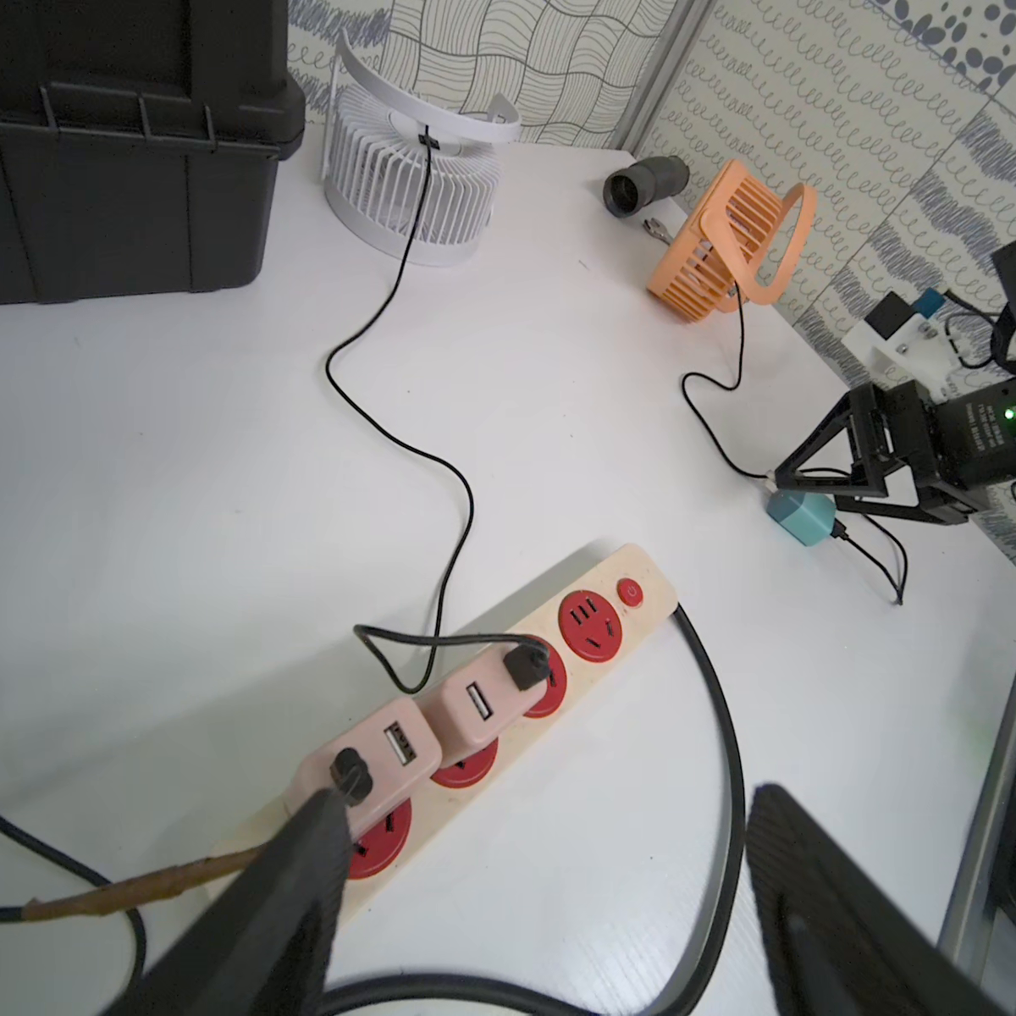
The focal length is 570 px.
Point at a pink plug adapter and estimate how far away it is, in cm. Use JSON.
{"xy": [483, 696], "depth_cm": 19.6}
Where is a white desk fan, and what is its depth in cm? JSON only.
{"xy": [376, 118], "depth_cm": 38.8}
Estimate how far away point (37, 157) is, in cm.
22.0
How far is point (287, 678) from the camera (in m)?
0.242
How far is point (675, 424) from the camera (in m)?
0.460
